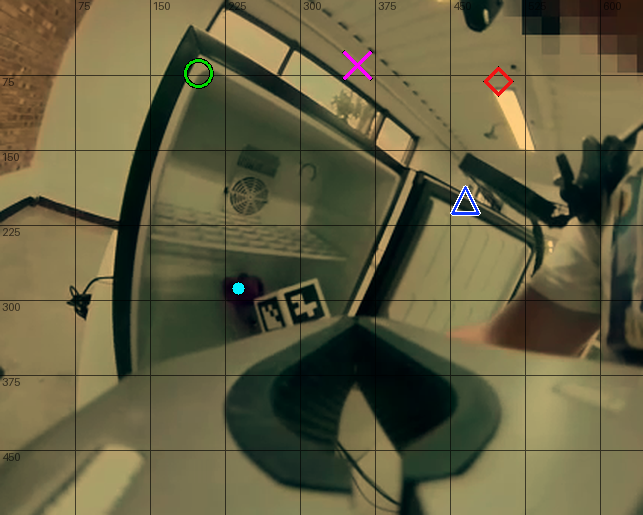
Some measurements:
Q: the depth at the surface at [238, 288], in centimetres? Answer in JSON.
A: {"result_cm": 43.1}
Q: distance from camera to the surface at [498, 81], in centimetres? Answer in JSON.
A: {"result_cm": 139.4}
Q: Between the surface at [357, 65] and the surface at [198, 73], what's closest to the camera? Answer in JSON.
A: {"result": "surface at [198, 73]"}
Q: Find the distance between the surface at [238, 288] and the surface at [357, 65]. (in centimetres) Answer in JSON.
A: {"result_cm": 283.2}
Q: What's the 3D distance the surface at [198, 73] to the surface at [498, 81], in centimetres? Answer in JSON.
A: {"result_cm": 267.6}
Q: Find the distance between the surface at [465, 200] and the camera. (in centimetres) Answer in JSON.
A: {"result_cm": 36.8}
